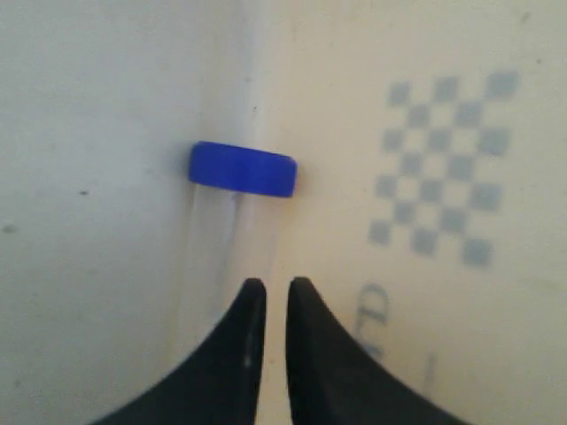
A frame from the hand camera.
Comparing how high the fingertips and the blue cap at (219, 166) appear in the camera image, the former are lower.
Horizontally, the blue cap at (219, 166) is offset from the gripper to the left.
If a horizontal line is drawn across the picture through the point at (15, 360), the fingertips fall above it.
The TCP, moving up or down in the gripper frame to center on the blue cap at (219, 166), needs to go 3.1 centimetres up.
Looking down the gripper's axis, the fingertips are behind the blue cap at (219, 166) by 3.3 centimetres.
